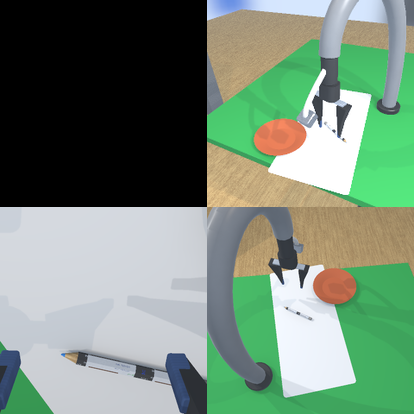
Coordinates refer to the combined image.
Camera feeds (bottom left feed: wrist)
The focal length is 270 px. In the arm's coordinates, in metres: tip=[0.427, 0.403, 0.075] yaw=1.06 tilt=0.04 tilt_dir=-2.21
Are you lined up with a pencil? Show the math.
Pencil: at (120, 367)
Going straight down, the gripper lands at: (98, 283)
Offset right in the picture ≈ 0.019 m
Offset up in the picture ≈ -0.067 m
Picture right, in the arm's axes = (cos(yaw), sin(yaw)) = (cos(1.06), sin(1.06)) = (0.489, 0.872)
Picture up, in the arm's axes = (-sin(yaw), cos(yaw)) = (-0.872, 0.489)
Move = offset right * picture right + offset up * picture up = 0.019 * (0.489, 0.872) + (-0.067) * (-0.872, 0.489) = (0.068, -0.016) m
New position = tip + move = (0.427, 0.403) + (0.068, -0.016) = (0.495, 0.387) m
Length of the move = sqrt(0.068^2 + (-0.016)^2) = 0.070 m
Lined up (within 0.02 m)? 0.070 >= 0.02, so no
